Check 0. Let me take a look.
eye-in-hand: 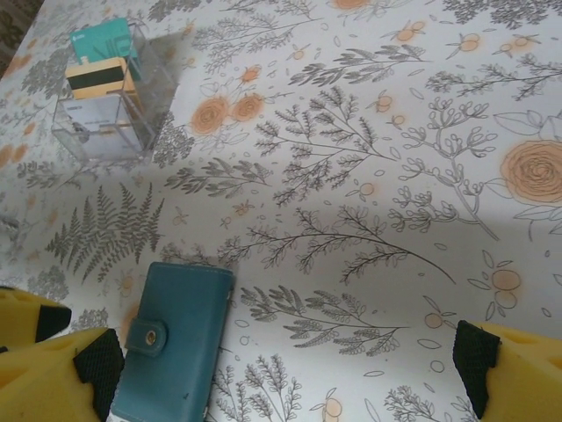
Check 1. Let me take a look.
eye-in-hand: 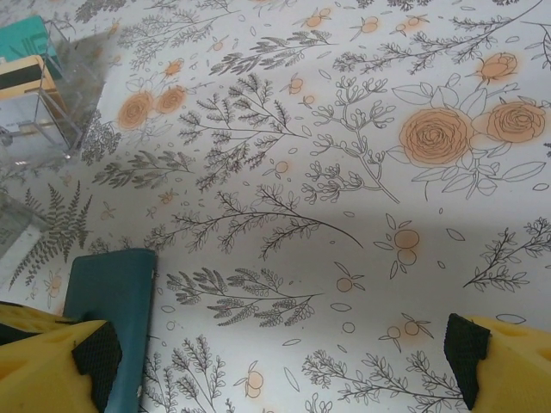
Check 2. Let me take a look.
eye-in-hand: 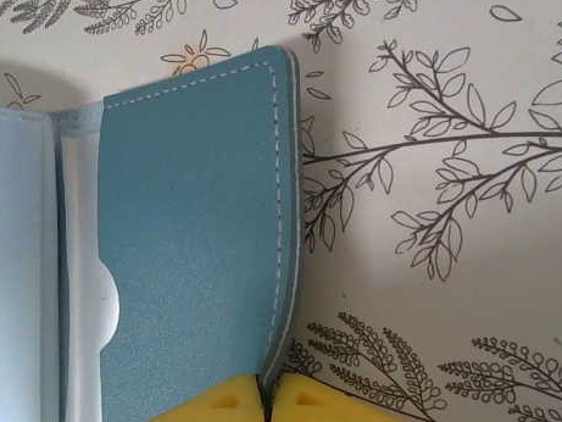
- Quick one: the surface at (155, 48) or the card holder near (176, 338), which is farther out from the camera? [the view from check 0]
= surface at (155, 48)
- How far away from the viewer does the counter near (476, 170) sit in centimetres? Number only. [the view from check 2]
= 9.0
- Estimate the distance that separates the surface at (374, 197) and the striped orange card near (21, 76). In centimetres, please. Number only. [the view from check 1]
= 34.1
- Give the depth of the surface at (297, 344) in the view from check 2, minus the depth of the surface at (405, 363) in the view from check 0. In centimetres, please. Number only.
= -8.1
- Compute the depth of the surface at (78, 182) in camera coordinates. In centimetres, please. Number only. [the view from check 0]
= 37.3
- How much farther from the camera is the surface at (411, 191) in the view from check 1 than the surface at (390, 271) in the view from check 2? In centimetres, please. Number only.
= 9.7
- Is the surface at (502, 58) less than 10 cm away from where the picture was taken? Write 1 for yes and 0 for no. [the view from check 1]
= 0
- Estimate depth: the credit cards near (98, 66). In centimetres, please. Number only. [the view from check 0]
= 32.6
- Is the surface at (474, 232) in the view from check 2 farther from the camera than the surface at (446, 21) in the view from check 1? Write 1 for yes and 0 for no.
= 0
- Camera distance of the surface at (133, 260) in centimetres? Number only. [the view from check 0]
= 29.6
